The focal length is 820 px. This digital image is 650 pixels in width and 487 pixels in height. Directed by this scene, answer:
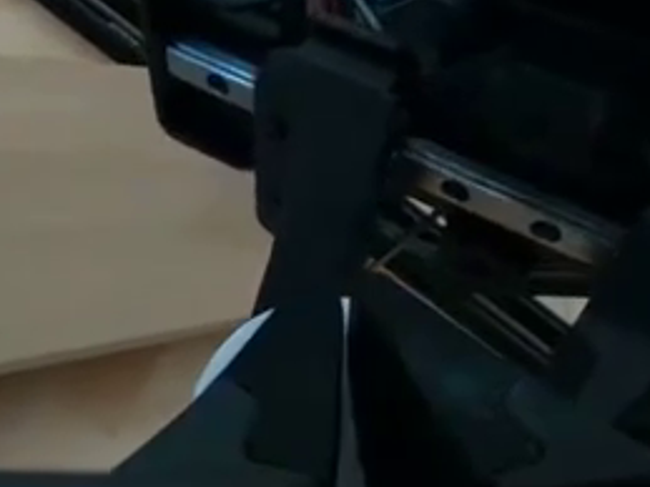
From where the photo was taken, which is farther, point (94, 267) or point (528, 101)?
point (94, 267)

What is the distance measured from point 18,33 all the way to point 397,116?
0.390 m

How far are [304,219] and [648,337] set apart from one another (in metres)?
0.065

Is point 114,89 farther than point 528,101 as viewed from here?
Yes

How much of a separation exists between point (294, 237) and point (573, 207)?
53 millimetres

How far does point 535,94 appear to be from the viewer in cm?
15.2

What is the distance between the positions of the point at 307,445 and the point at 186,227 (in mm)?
378

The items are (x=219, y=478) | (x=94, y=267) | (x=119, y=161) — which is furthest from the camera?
(x=119, y=161)

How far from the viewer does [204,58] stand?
16.5cm

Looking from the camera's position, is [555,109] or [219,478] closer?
[219,478]

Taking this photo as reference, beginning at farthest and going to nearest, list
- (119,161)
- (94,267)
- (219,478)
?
(119,161)
(94,267)
(219,478)

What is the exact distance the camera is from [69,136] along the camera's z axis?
16.32 inches

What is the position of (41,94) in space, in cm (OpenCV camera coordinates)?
(-15.1, -7.9, 41.8)

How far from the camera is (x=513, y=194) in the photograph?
0.158 m

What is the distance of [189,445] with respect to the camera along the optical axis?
0.208 ft

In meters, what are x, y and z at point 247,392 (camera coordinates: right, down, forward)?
(-0.007, 0.013, 0.072)

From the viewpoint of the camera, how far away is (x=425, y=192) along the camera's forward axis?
0.531 ft

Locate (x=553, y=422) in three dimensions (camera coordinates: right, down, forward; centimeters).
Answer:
(1.8, 1.4, 6.9)

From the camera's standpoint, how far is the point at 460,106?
0.516ft

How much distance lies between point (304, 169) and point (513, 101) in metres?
0.041

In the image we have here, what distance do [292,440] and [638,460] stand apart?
0.026m

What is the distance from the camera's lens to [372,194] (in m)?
0.155

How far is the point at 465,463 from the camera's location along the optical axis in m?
0.066
